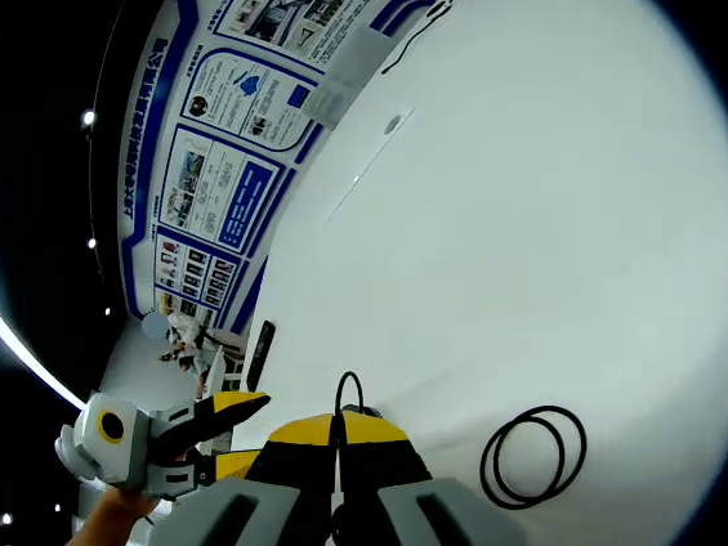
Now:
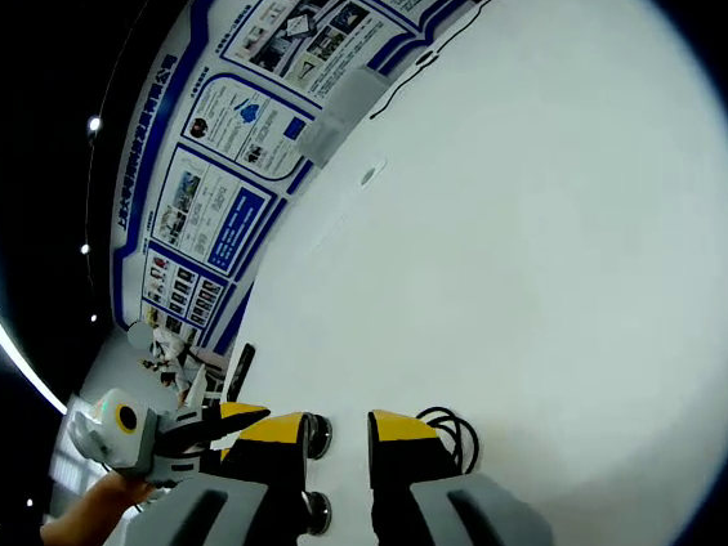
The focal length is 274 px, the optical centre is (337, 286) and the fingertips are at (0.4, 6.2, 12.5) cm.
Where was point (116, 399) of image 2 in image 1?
[99, 406]
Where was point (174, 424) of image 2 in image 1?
[166, 425]
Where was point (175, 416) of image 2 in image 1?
[167, 416]
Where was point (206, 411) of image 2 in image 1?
[199, 406]
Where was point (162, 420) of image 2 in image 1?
[154, 422]
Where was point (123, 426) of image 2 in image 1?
[107, 437]
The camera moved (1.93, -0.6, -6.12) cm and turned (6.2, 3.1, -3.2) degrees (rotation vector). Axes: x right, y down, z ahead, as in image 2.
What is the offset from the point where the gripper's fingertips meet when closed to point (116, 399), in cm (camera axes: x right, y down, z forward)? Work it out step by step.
Same point in image 1: (99, 406)
Lens distortion: too large to triangulate
Estimated depth ≈ 17.0 cm
Right of the camera ≈ -19.9 cm
Down from the camera ≈ 10.2 cm
From the fingertips = (right, down, depth) - fingertips = (-19.9, 10.2, 17.0) - (0.4, 6.2, 12.5) = (-20.3, 4.0, 4.5) cm
Would the fingertips close on that exact spot? no
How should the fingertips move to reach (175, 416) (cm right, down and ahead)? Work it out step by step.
Same point in image 1: (167, 416)
Lens distortion: too large to triangulate
Estimated depth ≈ 22.2 cm
Right of the camera ≈ -16.6 cm
Down from the camera ≈ 13.4 cm
From the fingertips = (right, down, depth) - fingertips = (-16.6, 13.4, 22.2) - (0.4, 6.2, 12.5) = (-17.0, 7.2, 9.7) cm
Would the fingertips close on that exact spot? no
